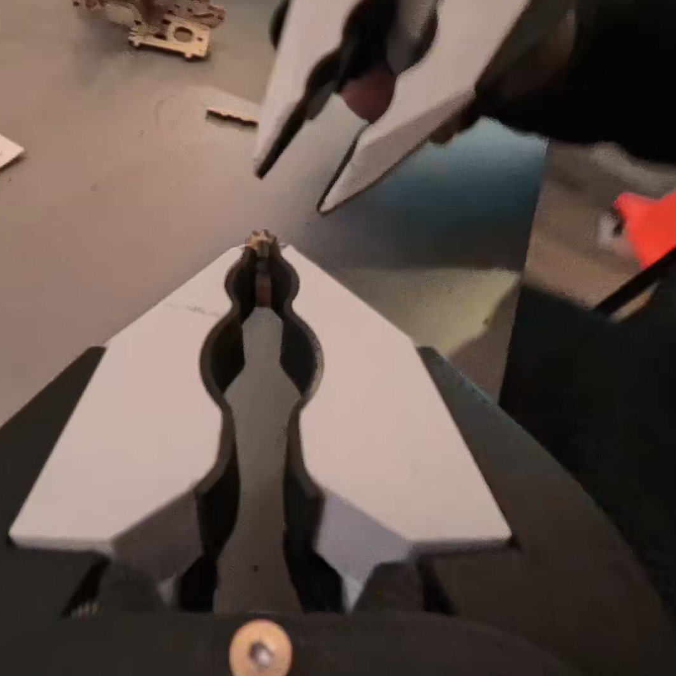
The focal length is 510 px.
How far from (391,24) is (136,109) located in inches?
5.81

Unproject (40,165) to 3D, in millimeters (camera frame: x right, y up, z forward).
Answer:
(-146, 84, 223)

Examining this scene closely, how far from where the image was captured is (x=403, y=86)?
6.59 inches

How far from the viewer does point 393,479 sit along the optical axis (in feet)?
0.243

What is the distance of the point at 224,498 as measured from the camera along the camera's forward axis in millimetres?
74

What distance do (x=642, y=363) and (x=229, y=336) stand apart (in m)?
0.186

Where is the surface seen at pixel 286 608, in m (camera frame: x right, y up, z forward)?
(-0.019, -0.085, 0.168)

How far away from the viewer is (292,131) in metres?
0.170

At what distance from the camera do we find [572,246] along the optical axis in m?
1.576

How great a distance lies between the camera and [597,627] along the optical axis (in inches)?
2.44

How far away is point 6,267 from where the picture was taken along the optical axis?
0.190 metres

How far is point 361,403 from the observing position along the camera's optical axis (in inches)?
3.36

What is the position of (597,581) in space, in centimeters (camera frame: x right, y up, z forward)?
(2.9, -2.8, 6.6)

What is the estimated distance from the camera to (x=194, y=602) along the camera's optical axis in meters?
0.159
